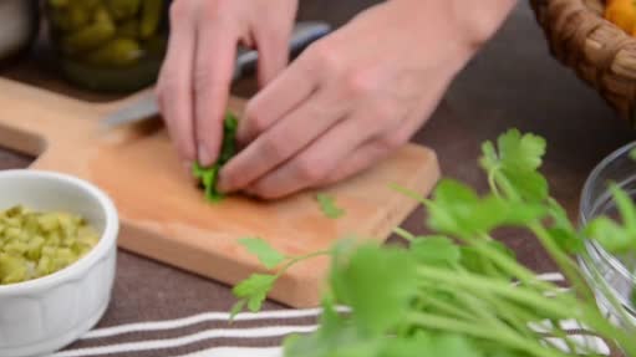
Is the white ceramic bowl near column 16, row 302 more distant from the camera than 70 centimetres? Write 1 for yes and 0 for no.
0
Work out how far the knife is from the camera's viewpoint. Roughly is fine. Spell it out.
seventy-nine centimetres
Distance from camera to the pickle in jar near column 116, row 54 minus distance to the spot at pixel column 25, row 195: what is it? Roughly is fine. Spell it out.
thirteen centimetres
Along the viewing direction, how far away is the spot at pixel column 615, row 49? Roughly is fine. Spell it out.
sixty-four centimetres
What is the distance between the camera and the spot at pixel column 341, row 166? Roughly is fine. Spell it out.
sixty-nine centimetres
